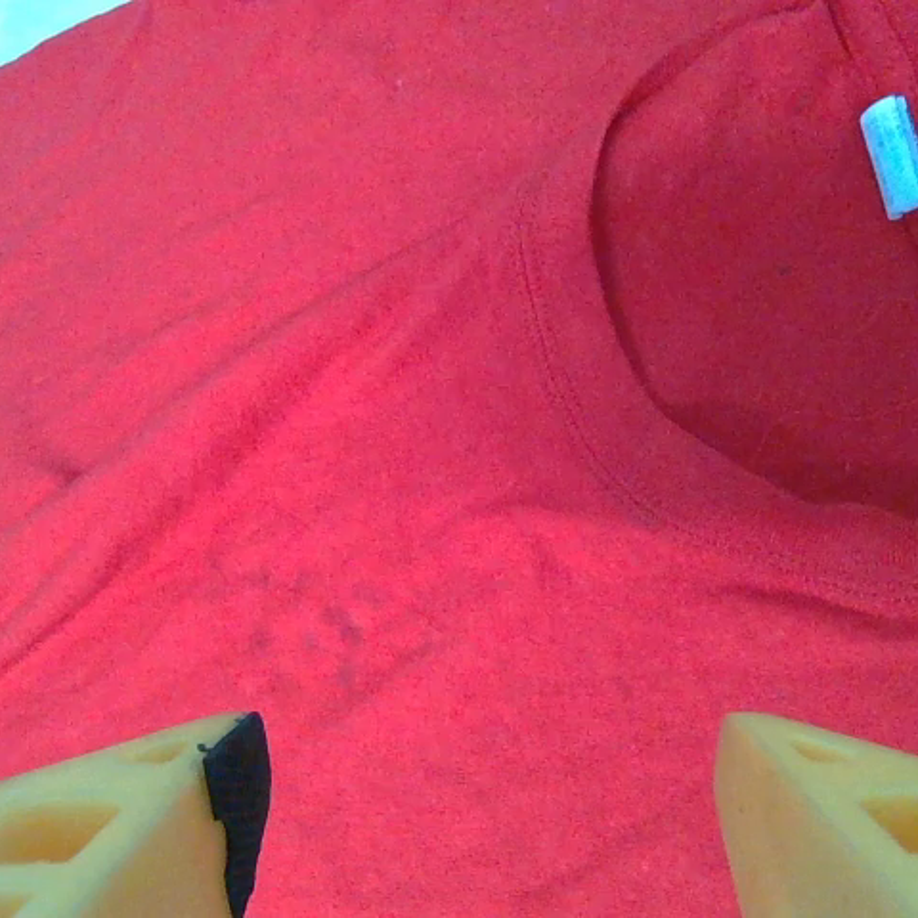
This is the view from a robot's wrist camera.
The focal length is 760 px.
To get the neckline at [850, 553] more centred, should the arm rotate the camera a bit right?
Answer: yes
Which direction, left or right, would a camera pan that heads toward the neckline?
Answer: right
